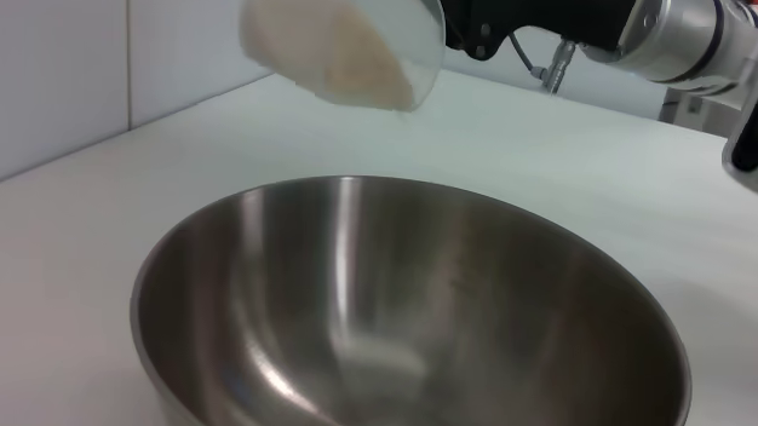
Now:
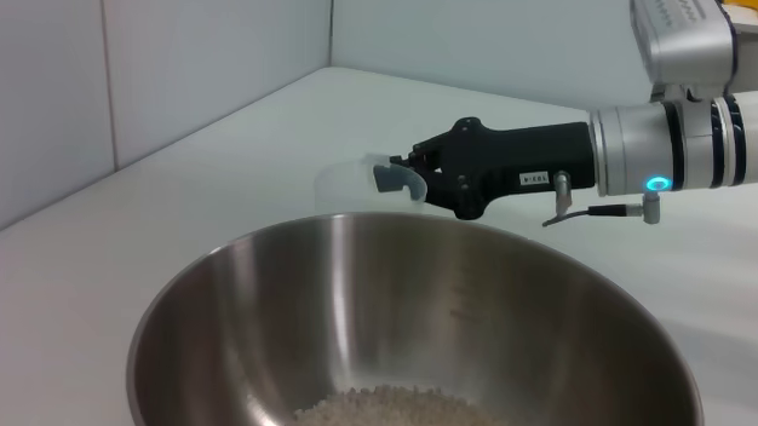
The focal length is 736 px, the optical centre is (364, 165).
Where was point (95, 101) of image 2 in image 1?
[115, 56]
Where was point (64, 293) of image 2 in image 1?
[73, 237]
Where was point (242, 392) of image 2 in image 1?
[244, 338]
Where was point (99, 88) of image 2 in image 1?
[120, 45]
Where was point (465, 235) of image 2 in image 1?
[471, 207]
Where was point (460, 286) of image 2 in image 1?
[461, 256]
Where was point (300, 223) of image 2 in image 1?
[310, 182]
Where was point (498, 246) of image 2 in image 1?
[501, 220]
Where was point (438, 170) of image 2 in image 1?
moved
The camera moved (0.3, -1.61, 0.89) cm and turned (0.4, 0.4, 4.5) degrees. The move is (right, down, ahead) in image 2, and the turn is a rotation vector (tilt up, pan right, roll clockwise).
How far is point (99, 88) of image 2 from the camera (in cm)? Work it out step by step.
In image 1: (120, 45)
Lens distortion: small
Corrected for the turn = (120, 45) rotated by (-0.4, -0.4, -4.5) degrees = (106, 70)
Parallax in y = 70 - 88 = -18 px
Pixels from centre = 70 - 165 = -95 px
Depth = (focal length * move down - pixels from centre * move ahead) / parallax = (736 * (-1.61) - (-95) * 0.89) / (-18) = (-1184.96 - (-84.55)) / (-18) = -1100.41 / (-18) = 61.1 cm
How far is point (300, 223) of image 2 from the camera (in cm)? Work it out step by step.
In image 1: (310, 182)
Lens distortion: small
Corrected for the turn = (310, 182) rotated by (-0.4, -0.4, -4.5) degrees = (307, 192)
Parallax in y = 192 - 223 = -31 px
Pixels from centre = 192 - 165 = 27 px
Depth = (focal length * move down - pixels from centre * move ahead) / parallax = (736 * (-1.61) - 27 * 0.89) / (-31) = (-1184.96 - 24.03) / (-31) = -1208.99 / (-31) = 39.0 cm
